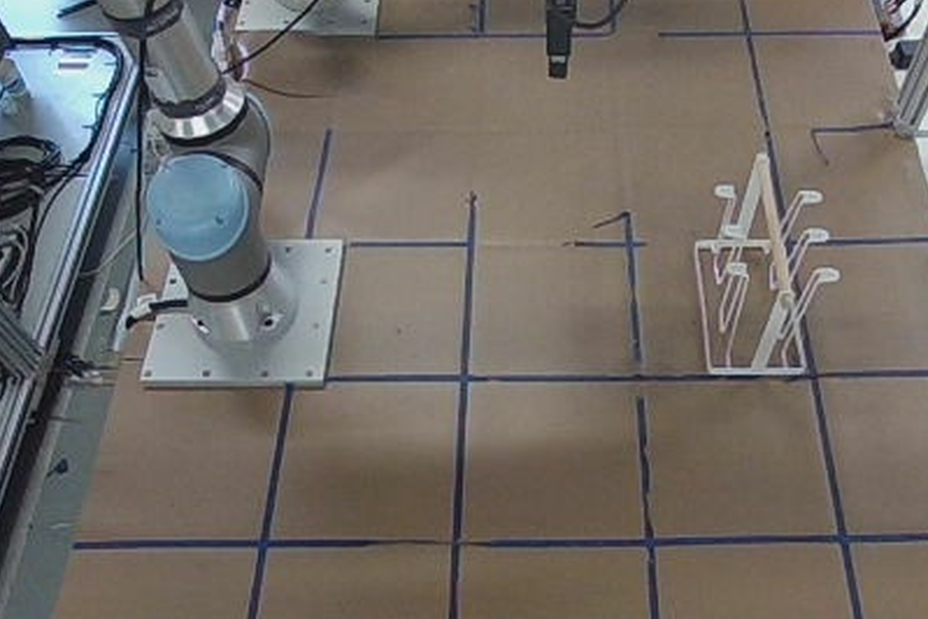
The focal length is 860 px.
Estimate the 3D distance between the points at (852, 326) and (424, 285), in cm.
61.8
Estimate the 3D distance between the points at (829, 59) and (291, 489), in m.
1.160
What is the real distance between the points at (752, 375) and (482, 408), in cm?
37.1
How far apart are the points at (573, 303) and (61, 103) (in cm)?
197.5
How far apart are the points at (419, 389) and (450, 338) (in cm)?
9.3
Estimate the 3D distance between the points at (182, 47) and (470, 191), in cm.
47.8
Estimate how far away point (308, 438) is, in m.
1.137
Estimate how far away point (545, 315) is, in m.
1.233
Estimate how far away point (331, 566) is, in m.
1.052
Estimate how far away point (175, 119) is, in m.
1.060
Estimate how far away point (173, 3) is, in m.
0.948
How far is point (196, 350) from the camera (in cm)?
118.8
